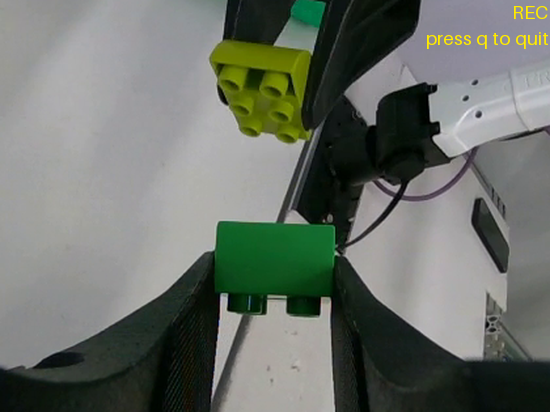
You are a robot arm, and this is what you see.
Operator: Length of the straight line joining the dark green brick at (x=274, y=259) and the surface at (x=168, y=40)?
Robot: The distance is about 15.4 inches.
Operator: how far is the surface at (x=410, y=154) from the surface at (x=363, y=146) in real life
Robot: 2.7 inches
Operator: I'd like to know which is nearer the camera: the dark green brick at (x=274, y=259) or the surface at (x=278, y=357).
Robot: Looks like the dark green brick at (x=274, y=259).
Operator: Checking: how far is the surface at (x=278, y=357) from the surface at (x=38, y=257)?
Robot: I'd say 9.4 inches.
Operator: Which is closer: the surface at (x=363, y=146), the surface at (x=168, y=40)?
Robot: Should be the surface at (x=168, y=40).
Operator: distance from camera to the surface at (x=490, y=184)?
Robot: Depth: 42.5 inches.
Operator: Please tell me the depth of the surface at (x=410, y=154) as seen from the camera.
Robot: About 20.0 inches.
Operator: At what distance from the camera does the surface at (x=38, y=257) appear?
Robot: That's 13.6 inches.
